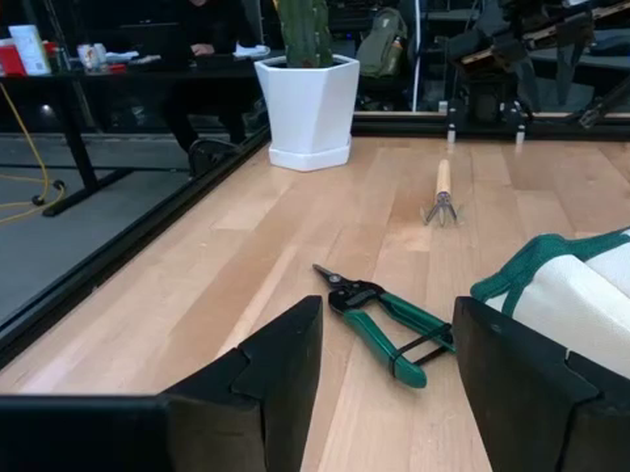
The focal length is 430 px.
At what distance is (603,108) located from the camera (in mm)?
636

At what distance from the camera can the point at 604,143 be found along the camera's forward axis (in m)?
0.64

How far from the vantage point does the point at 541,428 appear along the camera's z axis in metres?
0.06

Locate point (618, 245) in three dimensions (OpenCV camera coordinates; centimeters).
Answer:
(18.4, 0.6, 24.3)

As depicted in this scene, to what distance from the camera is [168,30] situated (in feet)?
7.46

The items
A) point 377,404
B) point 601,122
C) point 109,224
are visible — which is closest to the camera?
point 377,404

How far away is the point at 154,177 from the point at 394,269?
3.12 m

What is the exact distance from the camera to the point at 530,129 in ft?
2.21

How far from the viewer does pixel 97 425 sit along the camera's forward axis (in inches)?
1.43

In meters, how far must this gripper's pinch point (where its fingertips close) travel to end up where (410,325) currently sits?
0.22

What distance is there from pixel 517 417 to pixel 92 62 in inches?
111.90

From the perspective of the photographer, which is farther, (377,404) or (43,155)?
(43,155)

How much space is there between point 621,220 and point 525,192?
0.11 meters

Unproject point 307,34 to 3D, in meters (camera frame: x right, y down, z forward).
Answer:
(-0.009, -0.267, 0.567)

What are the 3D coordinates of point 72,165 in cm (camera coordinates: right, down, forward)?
(-191.5, -55.7, 351.6)

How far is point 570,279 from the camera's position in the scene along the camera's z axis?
0.715ft

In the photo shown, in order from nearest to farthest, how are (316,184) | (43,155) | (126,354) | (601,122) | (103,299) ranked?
1. (126,354)
2. (103,299)
3. (316,184)
4. (601,122)
5. (43,155)

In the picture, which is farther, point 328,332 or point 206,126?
point 206,126

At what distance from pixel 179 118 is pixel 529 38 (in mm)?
2628

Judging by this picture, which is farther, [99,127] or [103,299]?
[99,127]

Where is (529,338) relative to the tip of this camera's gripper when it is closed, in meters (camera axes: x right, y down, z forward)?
(0.022, -0.001, -0.031)

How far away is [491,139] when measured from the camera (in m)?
0.70

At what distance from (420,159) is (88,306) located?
0.47 m

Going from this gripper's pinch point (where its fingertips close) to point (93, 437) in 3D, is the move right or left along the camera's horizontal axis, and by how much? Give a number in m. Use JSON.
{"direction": "left", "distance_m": 0.037}

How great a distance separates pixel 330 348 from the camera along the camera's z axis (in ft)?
1.02

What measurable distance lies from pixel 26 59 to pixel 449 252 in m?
2.64

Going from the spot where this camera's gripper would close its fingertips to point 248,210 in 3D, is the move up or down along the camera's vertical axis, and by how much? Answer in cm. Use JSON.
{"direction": "up", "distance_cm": 5.1}
